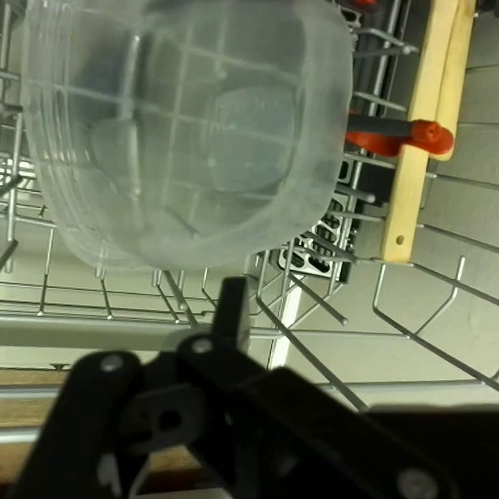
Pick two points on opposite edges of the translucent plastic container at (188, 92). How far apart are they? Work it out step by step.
Physical span ≈ 15.6 cm
Edges: (27, 134), (344, 134)
Span in the image = 344 − 27 = 317 px
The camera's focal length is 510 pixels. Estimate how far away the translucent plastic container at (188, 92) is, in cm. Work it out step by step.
Depth = focal length × physical span ÷ span in the image = 510 × 15.6 ÷ 317 = 25.1 cm
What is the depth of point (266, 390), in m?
0.093
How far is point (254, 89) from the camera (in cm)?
24.2
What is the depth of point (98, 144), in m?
0.235
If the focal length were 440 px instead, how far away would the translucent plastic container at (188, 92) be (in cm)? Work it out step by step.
Depth = focal length × physical span ÷ span in the image = 440 × 15.6 ÷ 317 = 21.7 cm
